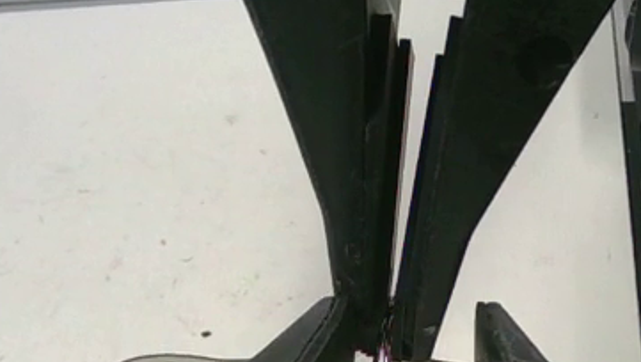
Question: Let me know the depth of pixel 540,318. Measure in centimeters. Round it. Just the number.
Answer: 47

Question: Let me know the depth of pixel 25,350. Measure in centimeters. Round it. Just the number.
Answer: 55

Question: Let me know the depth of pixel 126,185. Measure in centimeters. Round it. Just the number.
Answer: 65

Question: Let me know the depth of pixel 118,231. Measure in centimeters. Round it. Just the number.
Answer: 61

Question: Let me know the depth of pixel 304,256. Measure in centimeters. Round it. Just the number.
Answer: 55

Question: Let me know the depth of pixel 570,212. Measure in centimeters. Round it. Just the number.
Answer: 52

